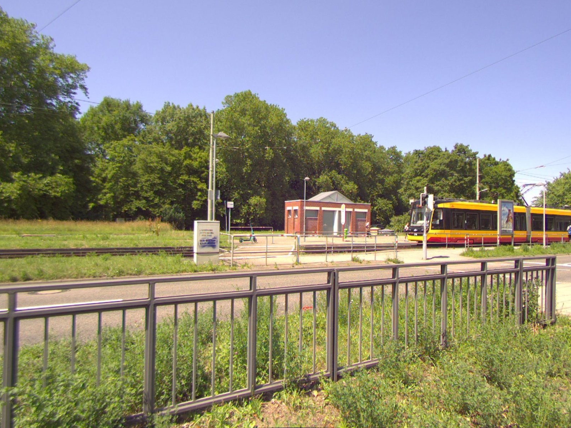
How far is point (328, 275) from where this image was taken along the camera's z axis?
401 inches

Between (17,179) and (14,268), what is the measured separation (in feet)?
105

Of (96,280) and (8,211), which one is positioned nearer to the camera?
(96,280)

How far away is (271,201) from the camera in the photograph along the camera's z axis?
205 ft

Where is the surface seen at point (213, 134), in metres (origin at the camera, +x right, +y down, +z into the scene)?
(-2.65, -2.83, 13.08)

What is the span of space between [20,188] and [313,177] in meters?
45.4

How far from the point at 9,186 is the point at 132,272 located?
105ft

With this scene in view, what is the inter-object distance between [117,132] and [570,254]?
64.9 metres

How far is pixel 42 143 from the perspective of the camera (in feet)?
130

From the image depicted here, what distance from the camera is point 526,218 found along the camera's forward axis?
31.1 meters

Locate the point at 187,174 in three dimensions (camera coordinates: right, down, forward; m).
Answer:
(-14.43, -5.54, 52.48)

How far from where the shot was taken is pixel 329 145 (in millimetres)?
70552

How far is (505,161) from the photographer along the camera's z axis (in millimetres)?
72130

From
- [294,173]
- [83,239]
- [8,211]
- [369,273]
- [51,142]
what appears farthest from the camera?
[294,173]

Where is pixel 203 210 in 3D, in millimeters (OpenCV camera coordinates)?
(-12407, -459, 53618)

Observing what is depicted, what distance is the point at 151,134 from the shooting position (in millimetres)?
57885

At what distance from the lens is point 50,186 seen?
3733 cm

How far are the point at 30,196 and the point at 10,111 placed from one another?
9958mm

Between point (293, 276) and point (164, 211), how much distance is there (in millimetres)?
40605

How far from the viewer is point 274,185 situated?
2310 inches

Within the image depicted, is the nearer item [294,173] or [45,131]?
[45,131]

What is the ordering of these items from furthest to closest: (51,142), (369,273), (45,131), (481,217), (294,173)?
(294,173) > (45,131) > (51,142) > (481,217) > (369,273)

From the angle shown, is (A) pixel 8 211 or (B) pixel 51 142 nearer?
(A) pixel 8 211
